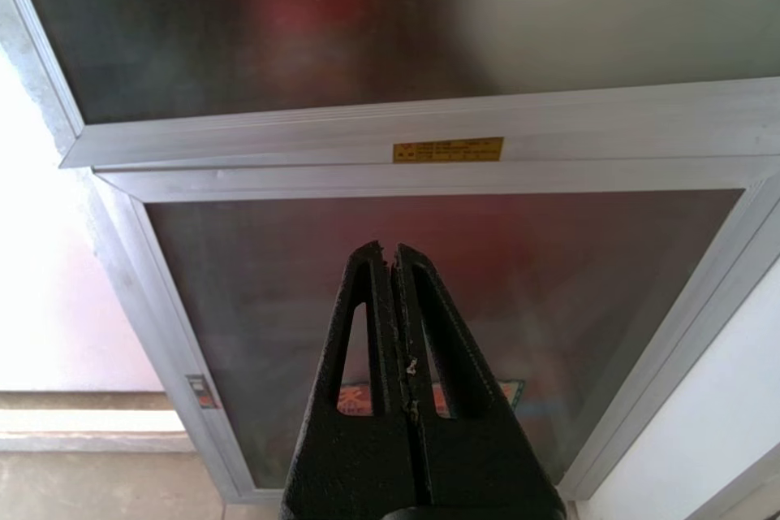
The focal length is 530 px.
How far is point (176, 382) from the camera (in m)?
0.710
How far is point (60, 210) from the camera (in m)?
0.790
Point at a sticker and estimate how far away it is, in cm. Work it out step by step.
Location: (458, 149)
Edges: (393, 151), (500, 149)
Apparent size = √((500 - 393)² + (151 - 149)²) = 107 px
True size ≈ 8.8 cm
Distance from the camera = focal length × true size / apparent size = 530 × 8.8 / 107 = 43.6 cm
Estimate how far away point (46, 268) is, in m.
0.879
